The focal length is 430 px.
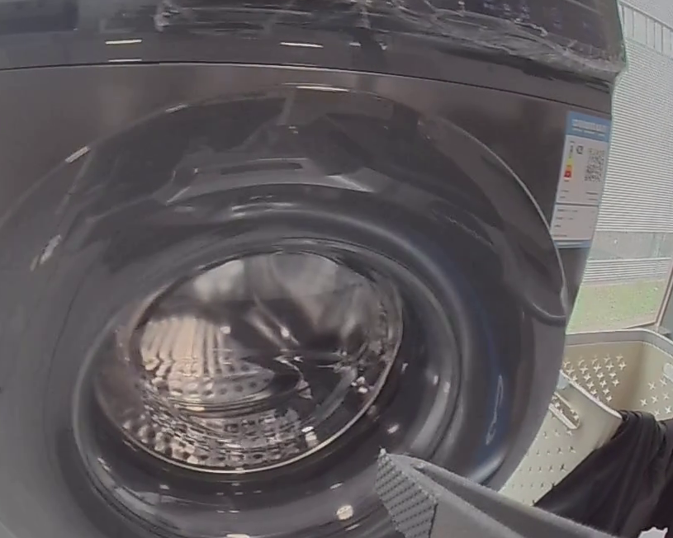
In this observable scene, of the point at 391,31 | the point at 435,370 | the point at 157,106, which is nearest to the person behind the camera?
the point at 157,106

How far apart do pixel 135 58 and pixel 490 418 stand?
14.51 inches

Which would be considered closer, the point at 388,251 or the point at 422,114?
the point at 422,114

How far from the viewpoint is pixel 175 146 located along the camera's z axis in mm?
200

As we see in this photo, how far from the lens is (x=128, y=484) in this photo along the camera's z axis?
1.046 ft

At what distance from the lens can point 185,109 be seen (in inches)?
7.66

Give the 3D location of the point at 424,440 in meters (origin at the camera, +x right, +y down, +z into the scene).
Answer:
(0.083, 0.148, 0.382)

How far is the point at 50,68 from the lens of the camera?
0.594 ft

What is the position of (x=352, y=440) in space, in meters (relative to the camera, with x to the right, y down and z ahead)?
(0.023, 0.176, 0.446)

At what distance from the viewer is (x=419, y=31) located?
25.1 cm

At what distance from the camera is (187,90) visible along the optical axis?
21.6 cm

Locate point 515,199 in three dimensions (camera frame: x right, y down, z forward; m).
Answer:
(0.114, -0.042, 0.279)

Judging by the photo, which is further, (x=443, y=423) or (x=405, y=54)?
(x=443, y=423)

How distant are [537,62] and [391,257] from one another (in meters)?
0.18

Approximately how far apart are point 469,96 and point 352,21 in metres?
0.10

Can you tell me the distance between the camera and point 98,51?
0.19m

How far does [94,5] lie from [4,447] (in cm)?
29.3

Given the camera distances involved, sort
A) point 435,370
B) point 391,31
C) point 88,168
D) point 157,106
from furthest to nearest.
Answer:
1. point 435,370
2. point 391,31
3. point 157,106
4. point 88,168

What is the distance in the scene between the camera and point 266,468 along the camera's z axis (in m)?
0.43

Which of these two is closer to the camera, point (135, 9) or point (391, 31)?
point (135, 9)

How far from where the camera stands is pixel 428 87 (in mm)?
271

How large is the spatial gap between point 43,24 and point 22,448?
279mm

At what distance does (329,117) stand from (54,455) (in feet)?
0.95
